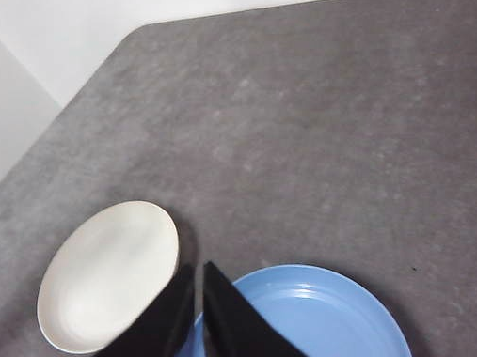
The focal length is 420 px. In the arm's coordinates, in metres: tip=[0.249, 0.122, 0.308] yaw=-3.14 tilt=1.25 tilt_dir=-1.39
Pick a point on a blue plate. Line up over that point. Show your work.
Blue plate: pixel (324, 312)
Spot straight below the gripper: below the image
Error right in the image: about -0.015 m
Error up in the image: about 0.129 m
Image right, in the arm's axes = (cos(yaw), sin(yaw)) = (cos(-3.14), sin(-3.14)) = (-1.000, -0.002)
Image up, in the arm's axes = (-sin(yaw), cos(yaw)) = (0.002, -1.000)
Move = error right * image right + error up * image up = -0.015 * (-1.000, -0.002) + 0.129 * (0.002, -1.000) = (0.015, -0.129) m
New position = tip + move = (0.249, 0.122) + (0.015, -0.129) = (0.264, -0.007) m
Length of the move = sqrt(0.015^2 + (-0.129)^2) = 0.130 m
Lined up before moving (within 0.02 m)? 0.130 >= 0.02, so no
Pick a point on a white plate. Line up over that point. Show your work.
White plate: pixel (112, 266)
Spot straight below the gripper: below the image
Error right in the image: about -0.262 m
Error up in the image: about 0.253 m
Image right, in the arm's axes = (cos(yaw), sin(yaw)) = (cos(-3.14), sin(-3.14)) = (-1.000, -0.002)
Image up, in the arm's axes = (-sin(yaw), cos(yaw)) = (0.002, -1.000)
Move = error right * image right + error up * image up = -0.262 * (-1.000, -0.002) + 0.253 * (0.002, -1.000) = (0.263, -0.252) m
New position = tip + move = (0.249, 0.122) + (0.263, -0.252) = (0.512, -0.130) m
Length of the move = sqrt(0.263^2 + (-0.252)^2) = 0.364 m
Lined up before moving (within 0.02 m)? 0.364 >= 0.02, so no
